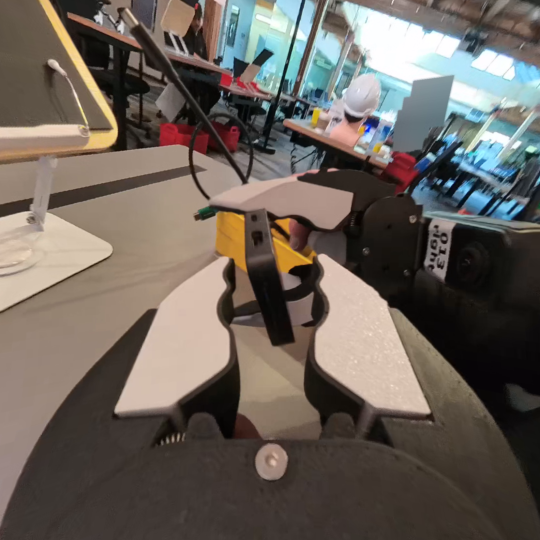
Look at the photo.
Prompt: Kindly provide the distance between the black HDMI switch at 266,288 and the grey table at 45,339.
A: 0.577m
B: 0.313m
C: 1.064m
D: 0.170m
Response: B

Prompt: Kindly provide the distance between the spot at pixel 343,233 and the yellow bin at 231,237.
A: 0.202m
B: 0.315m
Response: B

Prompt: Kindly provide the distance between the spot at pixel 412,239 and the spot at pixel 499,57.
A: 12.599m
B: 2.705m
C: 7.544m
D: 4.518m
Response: C

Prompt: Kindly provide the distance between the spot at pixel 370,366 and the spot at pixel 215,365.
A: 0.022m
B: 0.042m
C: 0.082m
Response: B

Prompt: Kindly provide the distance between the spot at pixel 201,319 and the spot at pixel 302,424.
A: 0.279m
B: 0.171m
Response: A

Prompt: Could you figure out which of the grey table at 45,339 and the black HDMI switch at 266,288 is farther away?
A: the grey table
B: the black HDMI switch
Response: A

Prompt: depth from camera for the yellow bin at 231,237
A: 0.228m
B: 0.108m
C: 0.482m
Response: C

